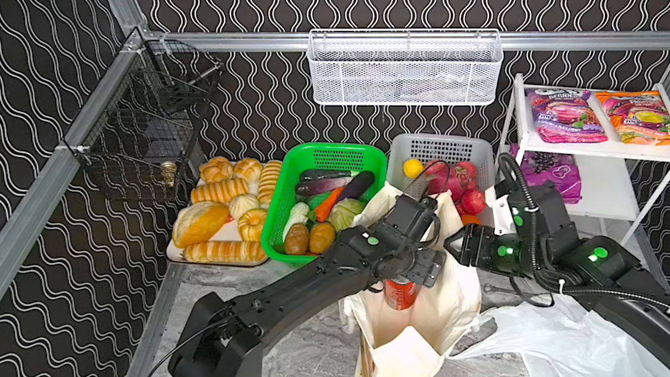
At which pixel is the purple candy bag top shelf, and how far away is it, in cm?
(563, 116), 81.0 cm
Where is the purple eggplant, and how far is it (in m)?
(359, 183), 1.158 m
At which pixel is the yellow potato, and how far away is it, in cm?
(320, 233), 102.2 cm
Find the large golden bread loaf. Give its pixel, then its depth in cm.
(195, 223), 103.9 cm
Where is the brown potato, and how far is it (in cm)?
(297, 235), 98.3 cm
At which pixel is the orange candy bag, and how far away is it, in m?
(640, 118), 0.813 m
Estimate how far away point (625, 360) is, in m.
0.859
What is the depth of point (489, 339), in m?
0.900
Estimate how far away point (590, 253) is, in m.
0.526
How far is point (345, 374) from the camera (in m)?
0.878
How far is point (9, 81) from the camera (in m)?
0.621
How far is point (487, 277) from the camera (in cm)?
102.0
